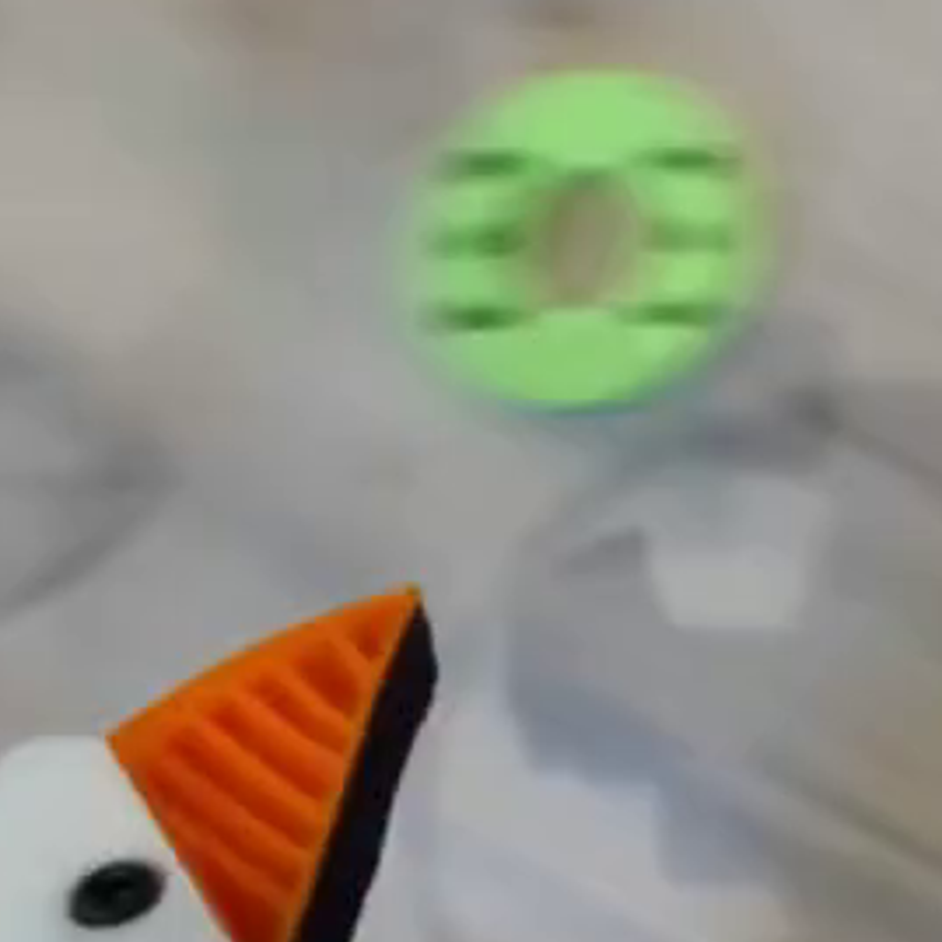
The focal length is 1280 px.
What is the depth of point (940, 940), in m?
0.37
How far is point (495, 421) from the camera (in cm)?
36.2
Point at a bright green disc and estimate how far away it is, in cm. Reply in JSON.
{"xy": [618, 131], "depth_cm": 33.4}
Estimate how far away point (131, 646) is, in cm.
37.3
